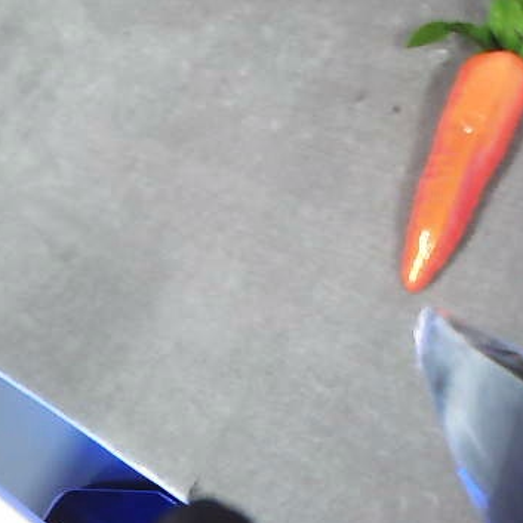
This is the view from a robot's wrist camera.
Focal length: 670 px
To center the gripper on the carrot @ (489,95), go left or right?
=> Right
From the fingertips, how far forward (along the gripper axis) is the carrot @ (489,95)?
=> 24.0 centimetres
